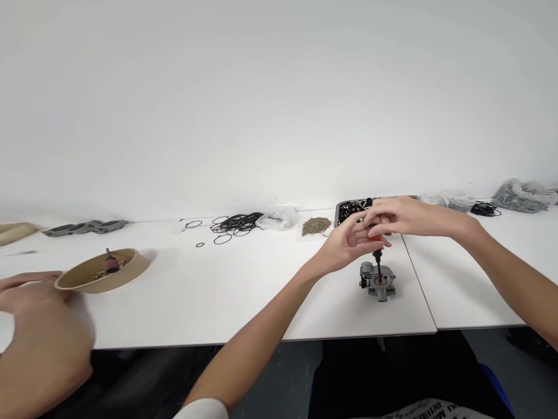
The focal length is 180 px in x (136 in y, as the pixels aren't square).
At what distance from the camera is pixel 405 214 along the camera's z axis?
189mm

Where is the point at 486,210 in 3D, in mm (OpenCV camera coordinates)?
(650, 3, 403)

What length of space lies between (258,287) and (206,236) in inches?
12.49

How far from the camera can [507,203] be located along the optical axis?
0.381 metres

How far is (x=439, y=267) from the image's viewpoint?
0.331 m

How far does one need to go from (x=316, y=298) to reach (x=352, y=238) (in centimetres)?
22.7

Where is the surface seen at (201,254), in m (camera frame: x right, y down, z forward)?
(-0.218, 0.187, 0.721)

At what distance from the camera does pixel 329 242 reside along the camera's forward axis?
0.262 metres

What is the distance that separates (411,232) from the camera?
19.1 centimetres

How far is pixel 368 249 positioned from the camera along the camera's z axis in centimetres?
23.7

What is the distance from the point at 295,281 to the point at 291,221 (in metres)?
0.416

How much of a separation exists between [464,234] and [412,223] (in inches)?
2.34

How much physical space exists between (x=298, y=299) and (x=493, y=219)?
654 millimetres

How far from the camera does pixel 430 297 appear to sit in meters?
0.293

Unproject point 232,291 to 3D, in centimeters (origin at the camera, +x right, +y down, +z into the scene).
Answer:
(-12.0, 30.7, 62.4)

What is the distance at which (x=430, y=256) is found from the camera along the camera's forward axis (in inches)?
14.30

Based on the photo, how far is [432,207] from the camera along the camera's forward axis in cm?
17.3

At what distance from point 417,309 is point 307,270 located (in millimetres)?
260
